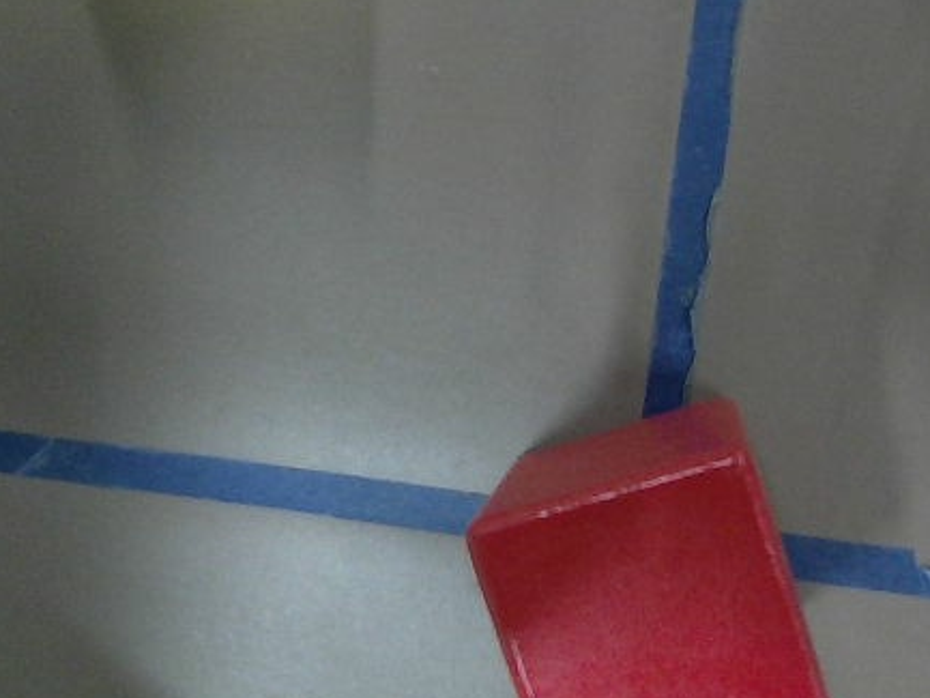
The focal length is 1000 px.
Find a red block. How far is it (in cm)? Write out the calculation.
Pixel: (626, 548)
Opposite edges: (501, 641), (783, 557)
Apparent size = sqrt((783 - 501)^2 + (641 - 557)^2) = 294 px
Actual size ≈ 4.9 cm
Distance = focal length * actual size / apparent size = 1000 * 4.9 / 294 = 16.7 cm
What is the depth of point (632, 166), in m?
0.200
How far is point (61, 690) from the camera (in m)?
0.231
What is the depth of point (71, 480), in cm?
22.3
